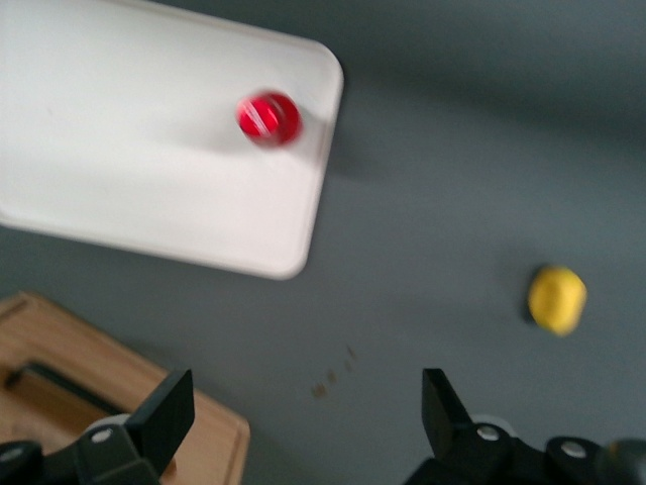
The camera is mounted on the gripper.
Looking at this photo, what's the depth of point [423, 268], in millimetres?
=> The camera is 491 millimetres from point [423, 268].
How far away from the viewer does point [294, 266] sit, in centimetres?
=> Close to 48.1 centimetres.
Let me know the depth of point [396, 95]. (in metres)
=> 0.434 metres, roughly.
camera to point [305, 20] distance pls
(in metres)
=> I'd estimate 0.410 metres.
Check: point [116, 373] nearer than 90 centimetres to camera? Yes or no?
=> yes
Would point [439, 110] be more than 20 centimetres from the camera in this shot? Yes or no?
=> yes
